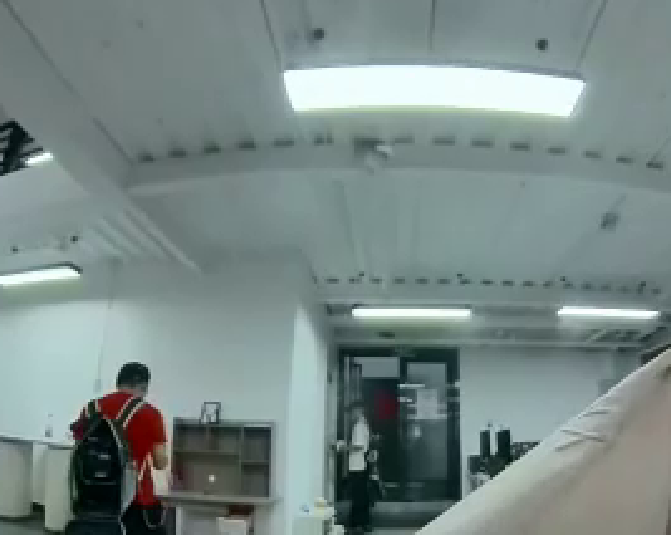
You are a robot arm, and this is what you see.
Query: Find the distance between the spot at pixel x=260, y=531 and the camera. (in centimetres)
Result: 246.7 centimetres
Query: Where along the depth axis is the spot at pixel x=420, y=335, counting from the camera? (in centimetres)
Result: 430.0 centimetres
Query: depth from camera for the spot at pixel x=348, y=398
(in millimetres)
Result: 4507 millimetres
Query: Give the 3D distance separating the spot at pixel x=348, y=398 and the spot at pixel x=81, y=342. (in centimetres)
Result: 302.0 centimetres
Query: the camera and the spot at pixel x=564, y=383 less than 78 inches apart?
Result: no
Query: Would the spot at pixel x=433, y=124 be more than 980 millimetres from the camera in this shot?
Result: yes
